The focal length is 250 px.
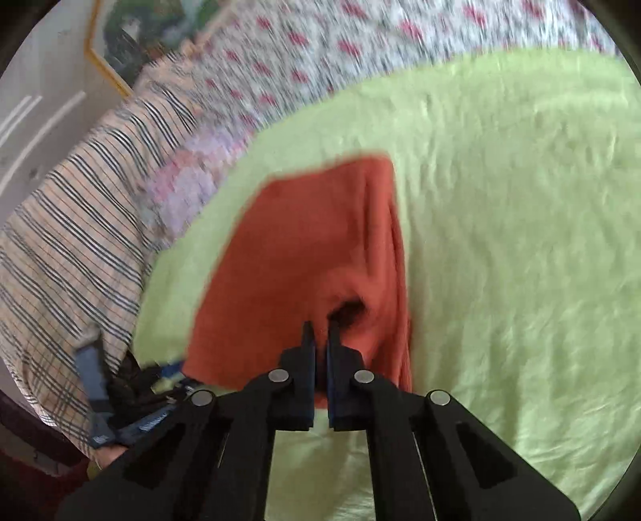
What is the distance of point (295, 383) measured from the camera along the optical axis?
81mm

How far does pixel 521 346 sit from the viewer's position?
98mm

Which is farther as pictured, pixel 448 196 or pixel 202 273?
pixel 202 273

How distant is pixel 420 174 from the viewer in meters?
0.270

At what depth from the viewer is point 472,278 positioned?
0.149 meters

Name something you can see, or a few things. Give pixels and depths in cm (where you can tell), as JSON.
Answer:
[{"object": "checked blanket", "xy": [67, 249]}, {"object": "green sheet", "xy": [521, 240], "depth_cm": 13.4}]

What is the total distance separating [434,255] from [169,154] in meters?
0.850

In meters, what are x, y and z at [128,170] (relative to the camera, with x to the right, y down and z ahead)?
(-0.585, -0.289, 0.554)

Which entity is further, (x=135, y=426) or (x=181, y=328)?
(x=181, y=328)

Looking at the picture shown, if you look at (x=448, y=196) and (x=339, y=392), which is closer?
(x=339, y=392)

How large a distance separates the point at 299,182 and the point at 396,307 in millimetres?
227

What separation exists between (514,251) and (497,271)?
0.023 meters

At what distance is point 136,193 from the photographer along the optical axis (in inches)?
23.68

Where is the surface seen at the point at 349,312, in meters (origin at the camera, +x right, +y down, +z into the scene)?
(0.018, 0.027, 0.138)

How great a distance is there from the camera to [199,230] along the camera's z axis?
22.86 inches

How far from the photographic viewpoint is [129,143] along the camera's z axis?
0.527 meters

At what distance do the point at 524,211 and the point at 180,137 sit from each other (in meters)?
0.922

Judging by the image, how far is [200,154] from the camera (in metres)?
0.664
